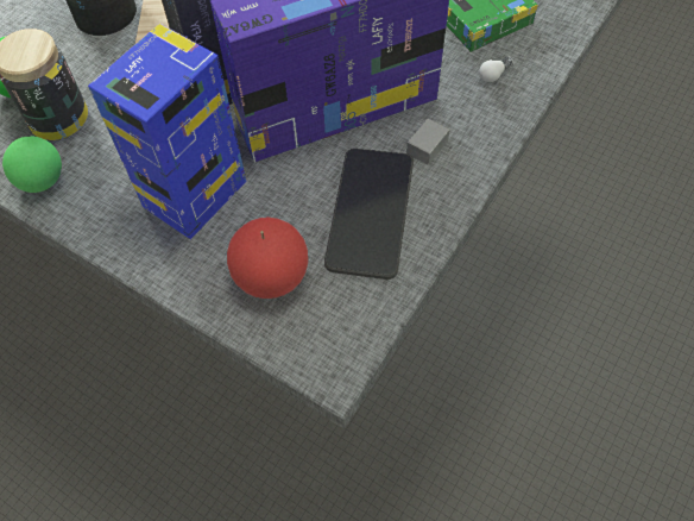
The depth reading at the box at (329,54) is 2.3 ft.
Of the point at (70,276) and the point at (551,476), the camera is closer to the point at (551,476).
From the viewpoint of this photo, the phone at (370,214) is 2.4 ft away.
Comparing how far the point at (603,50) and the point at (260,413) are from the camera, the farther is the point at (603,50).
